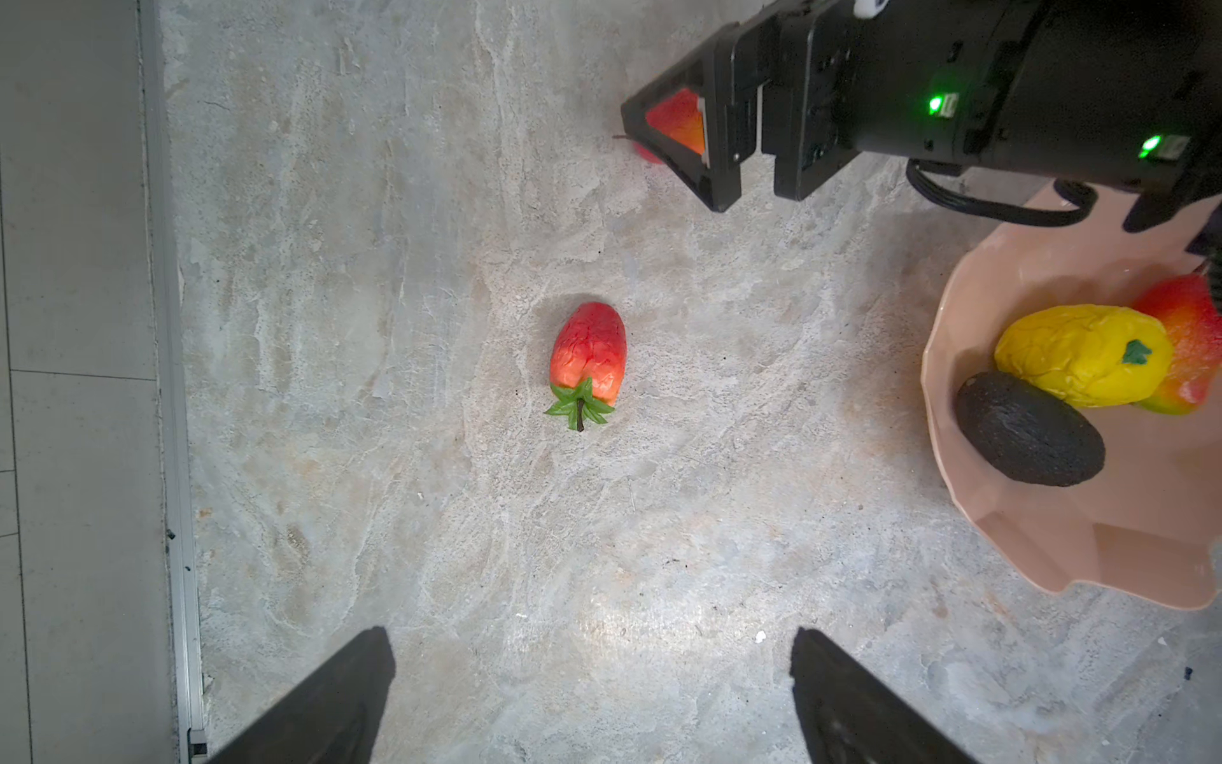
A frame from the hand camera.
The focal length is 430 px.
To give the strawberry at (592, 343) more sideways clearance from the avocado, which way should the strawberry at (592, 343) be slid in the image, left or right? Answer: left
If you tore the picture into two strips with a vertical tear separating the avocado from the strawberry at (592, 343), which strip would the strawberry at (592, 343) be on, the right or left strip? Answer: left
